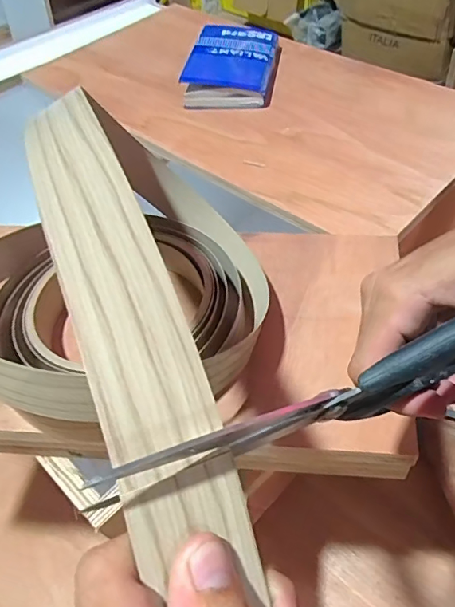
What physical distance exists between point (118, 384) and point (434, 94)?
75.3cm

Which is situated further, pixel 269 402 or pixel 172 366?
pixel 269 402

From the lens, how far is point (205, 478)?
156 mm

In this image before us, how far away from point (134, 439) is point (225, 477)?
0.034 meters

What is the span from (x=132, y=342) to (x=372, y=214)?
0.472 meters

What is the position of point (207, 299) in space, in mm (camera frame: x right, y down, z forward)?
(-15, -3, 417)

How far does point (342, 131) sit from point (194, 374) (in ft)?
2.072

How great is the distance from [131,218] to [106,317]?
0.050 m

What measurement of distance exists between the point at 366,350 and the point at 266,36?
83.0 centimetres

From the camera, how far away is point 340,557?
2.226 ft

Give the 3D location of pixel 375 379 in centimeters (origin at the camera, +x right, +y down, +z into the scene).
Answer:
(5.8, 2.9, 17.3)

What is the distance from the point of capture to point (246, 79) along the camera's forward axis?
78.5 cm

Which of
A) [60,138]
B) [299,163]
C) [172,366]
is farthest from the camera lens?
[299,163]

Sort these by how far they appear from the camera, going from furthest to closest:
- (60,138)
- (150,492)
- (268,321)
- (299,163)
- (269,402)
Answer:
(299,163) → (268,321) → (269,402) → (60,138) → (150,492)

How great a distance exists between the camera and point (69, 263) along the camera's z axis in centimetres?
18.7

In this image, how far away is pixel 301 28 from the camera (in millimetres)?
1496

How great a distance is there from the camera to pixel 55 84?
0.929m

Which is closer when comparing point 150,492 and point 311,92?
point 150,492

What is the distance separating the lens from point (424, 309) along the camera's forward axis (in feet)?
0.688

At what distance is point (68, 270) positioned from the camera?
7.28 inches

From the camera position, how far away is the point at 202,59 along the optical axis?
832 millimetres

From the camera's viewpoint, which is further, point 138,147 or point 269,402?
point 138,147

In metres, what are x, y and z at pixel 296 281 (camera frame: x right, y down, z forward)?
(0.071, -0.022, 0.465)
